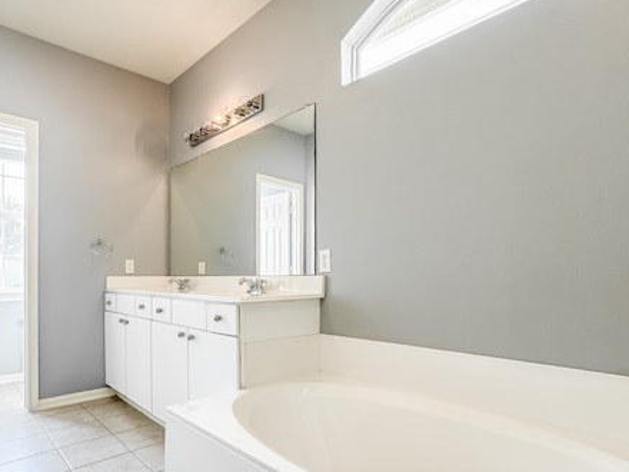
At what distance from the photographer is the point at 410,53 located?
178 centimetres

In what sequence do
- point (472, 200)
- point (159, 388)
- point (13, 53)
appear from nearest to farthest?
point (472, 200) → point (159, 388) → point (13, 53)

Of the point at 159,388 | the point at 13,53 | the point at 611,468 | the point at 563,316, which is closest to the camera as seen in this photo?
the point at 611,468

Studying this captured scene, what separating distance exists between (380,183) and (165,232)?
2.10m

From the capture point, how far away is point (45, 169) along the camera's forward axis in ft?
8.50

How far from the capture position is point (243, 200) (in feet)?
8.29

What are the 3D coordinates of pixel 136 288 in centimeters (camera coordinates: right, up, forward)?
(-146, -43, 293)

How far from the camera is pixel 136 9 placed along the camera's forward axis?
96.0 inches

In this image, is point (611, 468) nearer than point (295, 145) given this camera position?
Yes

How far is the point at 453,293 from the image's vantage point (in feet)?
5.09

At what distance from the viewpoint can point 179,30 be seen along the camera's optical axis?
2.67 m

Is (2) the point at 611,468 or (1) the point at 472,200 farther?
(1) the point at 472,200

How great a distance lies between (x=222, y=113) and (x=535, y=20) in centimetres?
187

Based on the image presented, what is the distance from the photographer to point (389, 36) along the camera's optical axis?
1935mm

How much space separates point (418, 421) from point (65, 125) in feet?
9.84

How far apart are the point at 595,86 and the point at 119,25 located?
2668 mm

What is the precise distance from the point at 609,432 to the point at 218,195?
2406mm

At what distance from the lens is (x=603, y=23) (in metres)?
1.33

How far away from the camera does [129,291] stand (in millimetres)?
2558

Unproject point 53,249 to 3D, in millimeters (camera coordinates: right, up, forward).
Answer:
(-1890, -99, 2564)

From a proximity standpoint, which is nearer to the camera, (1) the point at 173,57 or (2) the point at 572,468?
(2) the point at 572,468

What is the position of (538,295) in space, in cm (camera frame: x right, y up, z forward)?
(75, -21, 136)

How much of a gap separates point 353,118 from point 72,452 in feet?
7.52
